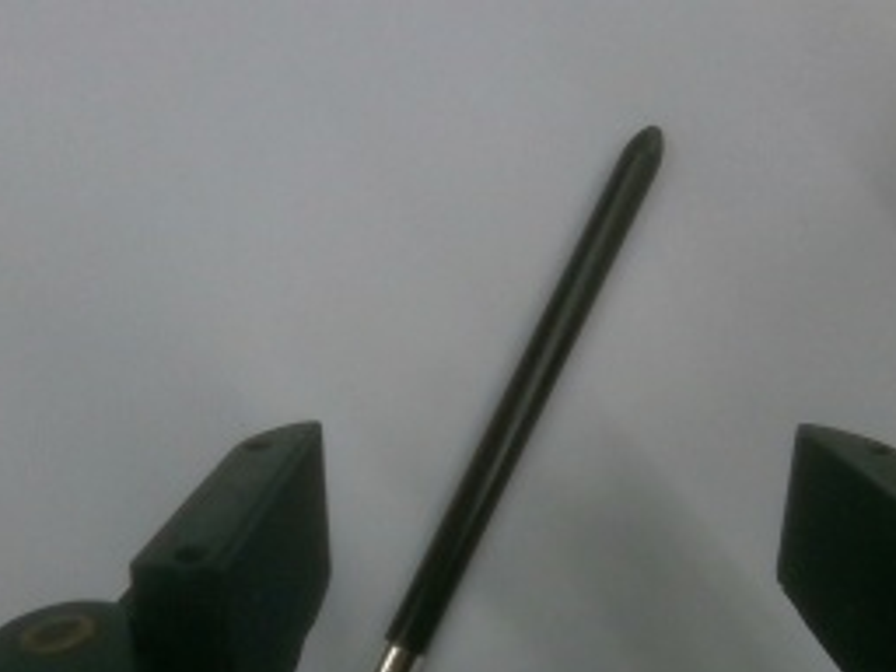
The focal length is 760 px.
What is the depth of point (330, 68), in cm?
14.3
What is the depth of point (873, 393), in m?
0.14
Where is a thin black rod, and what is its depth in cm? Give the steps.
Pixel: (519, 407)
Edge pixels: (404, 645), (657, 126)
Size in pixels = sqrt((657 - 404)^2 + (645 - 126)^2) = 577 px
Actual size: about 10.3 cm
Depth = focal length * actual size / size in pixels = 760 * 10.3 / 577 = 13.6 cm
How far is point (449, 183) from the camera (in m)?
0.14
